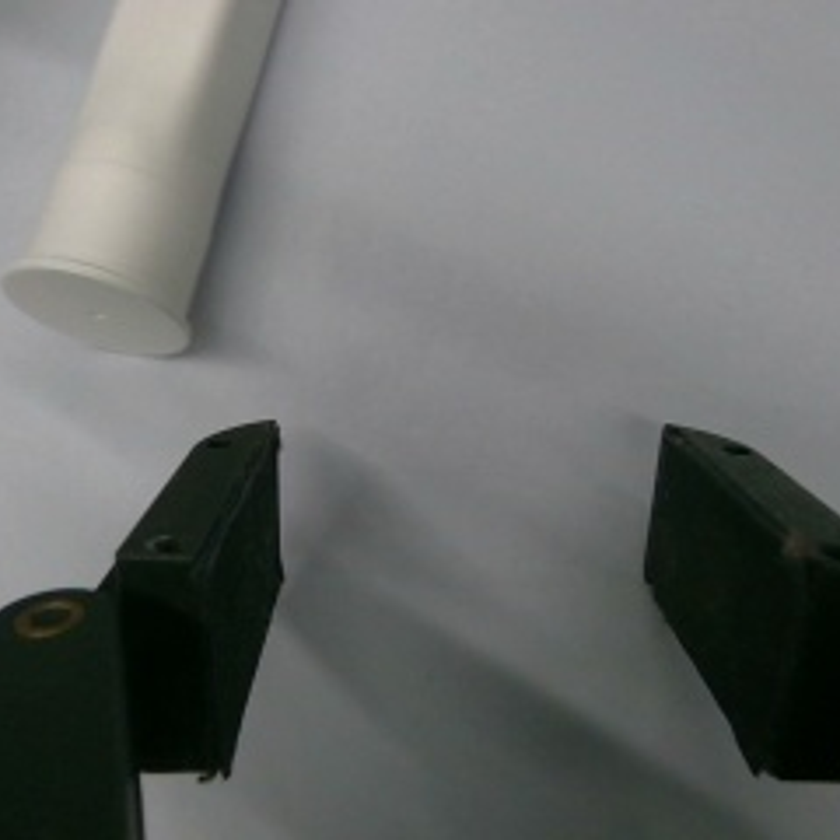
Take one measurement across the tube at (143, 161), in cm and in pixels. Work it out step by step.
Real size: about 2.2 cm
Edges: (72, 142), (224, 184)
Apparent size = sqrt((224 - 72)^2 + (184 - 142)^2) = 158 px
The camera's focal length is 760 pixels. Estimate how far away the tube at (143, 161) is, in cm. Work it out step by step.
Distance from the camera = focal length * real size / apparent size = 760 * 2.2 / 158 = 10.6 cm
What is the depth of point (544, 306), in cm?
12.2
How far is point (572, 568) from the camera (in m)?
0.111
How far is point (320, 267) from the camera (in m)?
0.126
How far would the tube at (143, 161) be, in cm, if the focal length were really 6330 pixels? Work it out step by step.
Distance from the camera = focal length * real size / apparent size = 6330 * 2.2 / 158 = 88.1 cm
